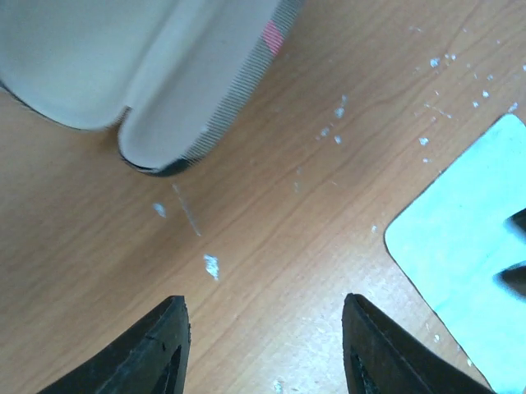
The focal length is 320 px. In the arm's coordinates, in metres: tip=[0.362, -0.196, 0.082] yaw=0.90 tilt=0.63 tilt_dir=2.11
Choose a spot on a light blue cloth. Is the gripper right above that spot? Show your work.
Light blue cloth: pixel (452, 241)
Spot straight below the gripper: (230, 287)
Gap right in the picture ~ 0.139 m
Gap up in the picture ~ 0.023 m
Picture right, in the arm's axes = (cos(yaw), sin(yaw)) = (cos(0.90), sin(0.90)) = (0.622, 0.783)
Picture up, in the arm's axes = (-sin(yaw), cos(yaw)) = (-0.783, 0.622)
Move = gap right * picture right + gap up * picture up = 0.139 * (0.622, 0.783) + 0.023 * (-0.783, 0.622) = (0.068, 0.123) m
Target = tip + move = (0.362, -0.196) + (0.068, 0.123) = (0.430, -0.073) m
Length of the move = sqrt(0.068**2 + 0.123**2) = 0.141 m
Lined up (within 0.02 m)? 0.141 >= 0.02, so no
